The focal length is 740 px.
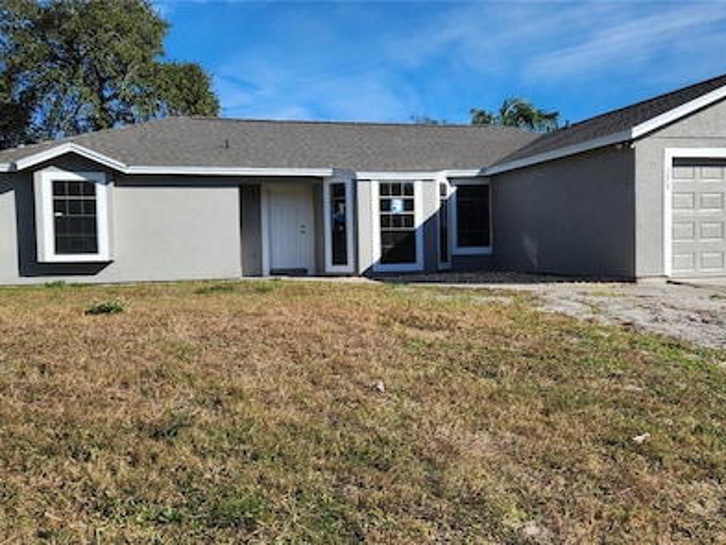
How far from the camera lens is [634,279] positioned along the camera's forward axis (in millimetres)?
11892

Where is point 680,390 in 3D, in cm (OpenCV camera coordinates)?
(218, 81, 499)

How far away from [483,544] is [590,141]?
36.4 feet

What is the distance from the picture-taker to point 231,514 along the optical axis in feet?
10.0

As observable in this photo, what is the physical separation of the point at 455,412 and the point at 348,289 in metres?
6.32

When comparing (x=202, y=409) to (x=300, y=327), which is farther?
(x=300, y=327)

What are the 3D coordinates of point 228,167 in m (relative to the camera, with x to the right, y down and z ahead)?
(-2.71, -2.12, 14.91)

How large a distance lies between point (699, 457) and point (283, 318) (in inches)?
172

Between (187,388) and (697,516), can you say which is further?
(187,388)

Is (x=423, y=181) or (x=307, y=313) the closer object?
(x=307, y=313)

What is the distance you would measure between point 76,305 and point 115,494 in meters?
5.91

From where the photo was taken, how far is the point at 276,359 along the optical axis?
558 centimetres

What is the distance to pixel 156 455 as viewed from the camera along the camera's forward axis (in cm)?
366

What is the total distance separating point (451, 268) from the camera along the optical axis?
1620 cm

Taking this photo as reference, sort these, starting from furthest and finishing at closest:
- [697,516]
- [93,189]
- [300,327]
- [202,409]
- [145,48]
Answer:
1. [145,48]
2. [93,189]
3. [300,327]
4. [202,409]
5. [697,516]

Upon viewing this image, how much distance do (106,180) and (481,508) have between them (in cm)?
1239

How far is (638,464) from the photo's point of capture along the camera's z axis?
367 cm

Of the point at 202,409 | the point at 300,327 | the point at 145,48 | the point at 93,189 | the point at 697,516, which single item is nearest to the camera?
the point at 697,516

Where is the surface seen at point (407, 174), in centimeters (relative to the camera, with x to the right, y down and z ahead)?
(94, -206, 1547)

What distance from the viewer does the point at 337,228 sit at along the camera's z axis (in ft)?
51.5

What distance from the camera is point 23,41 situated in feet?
96.0

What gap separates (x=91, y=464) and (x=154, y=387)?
1.27m

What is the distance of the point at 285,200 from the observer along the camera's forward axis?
16.6 meters
